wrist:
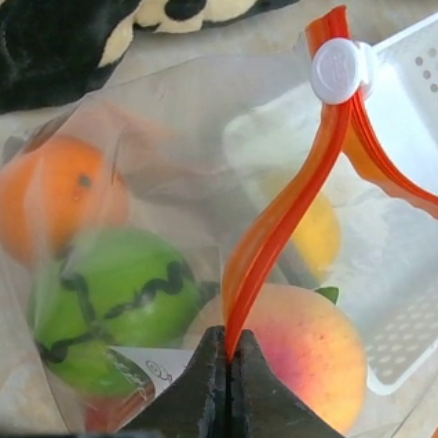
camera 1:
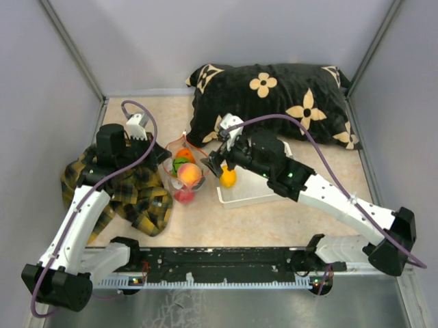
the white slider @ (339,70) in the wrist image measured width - 1.4 centimeters
